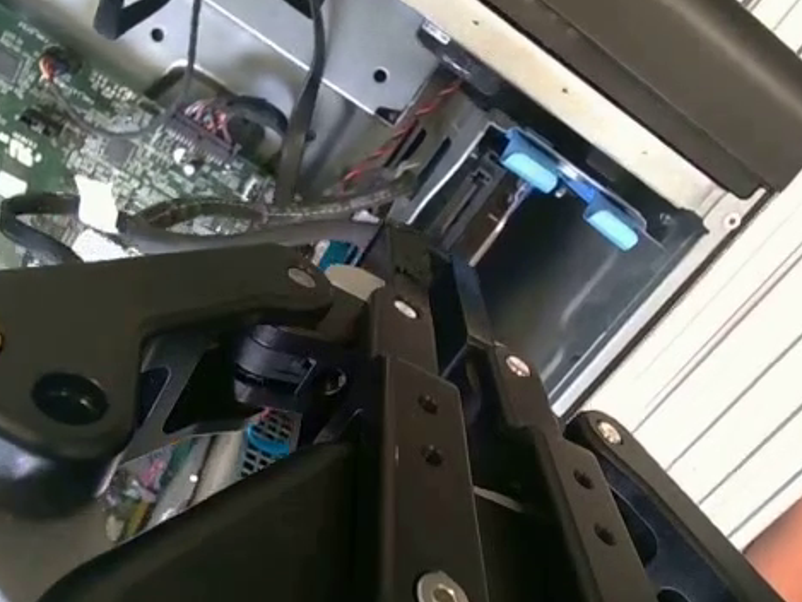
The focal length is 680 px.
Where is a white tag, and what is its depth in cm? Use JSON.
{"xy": [96, 195], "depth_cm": 21.9}
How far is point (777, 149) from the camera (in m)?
0.175
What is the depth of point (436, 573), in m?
0.067
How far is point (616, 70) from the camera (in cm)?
16.7
